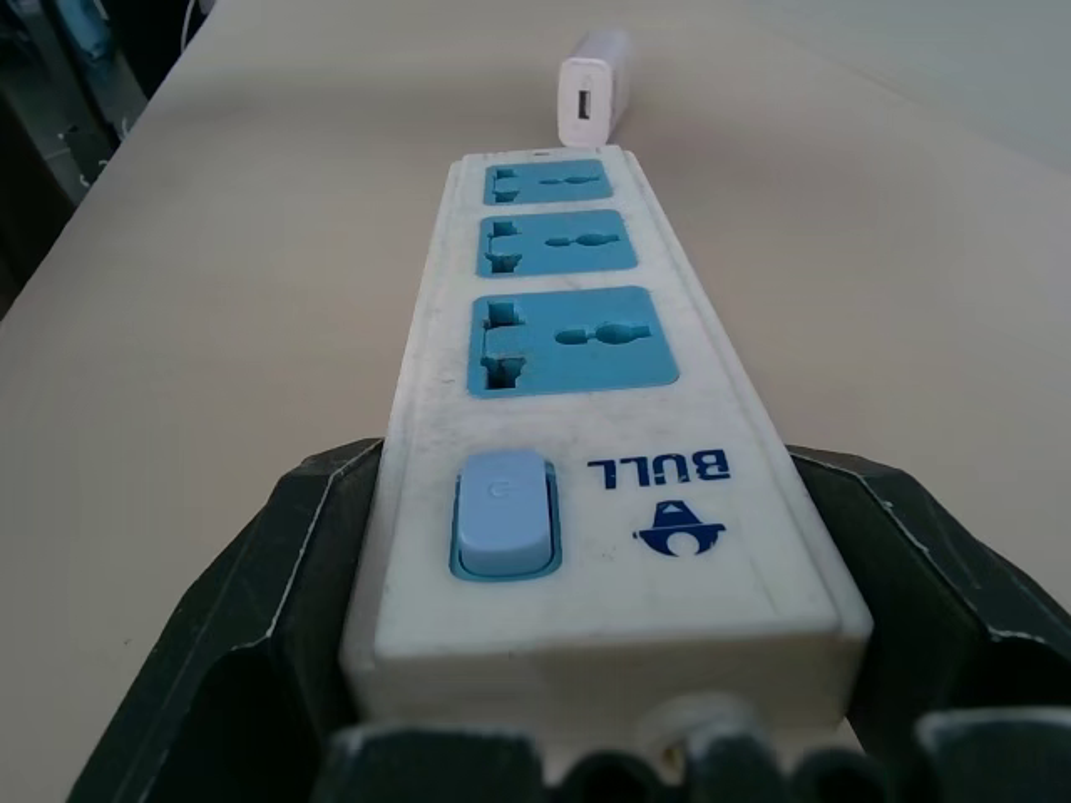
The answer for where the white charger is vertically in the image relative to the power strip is up.
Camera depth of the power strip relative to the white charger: closer.
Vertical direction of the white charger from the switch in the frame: up
